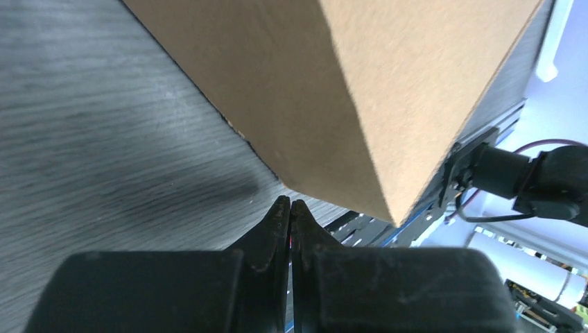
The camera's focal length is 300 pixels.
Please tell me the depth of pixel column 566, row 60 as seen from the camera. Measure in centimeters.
Somewhere near 54 centimeters.
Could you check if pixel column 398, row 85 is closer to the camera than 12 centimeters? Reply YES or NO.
YES
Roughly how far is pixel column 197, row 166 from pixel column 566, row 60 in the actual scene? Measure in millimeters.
It comes to 713 millimeters.
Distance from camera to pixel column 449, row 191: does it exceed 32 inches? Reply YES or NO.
NO
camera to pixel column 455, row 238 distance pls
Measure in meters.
That's 0.58 meters.
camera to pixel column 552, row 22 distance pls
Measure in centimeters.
It's roughly 49 centimeters from the lens.
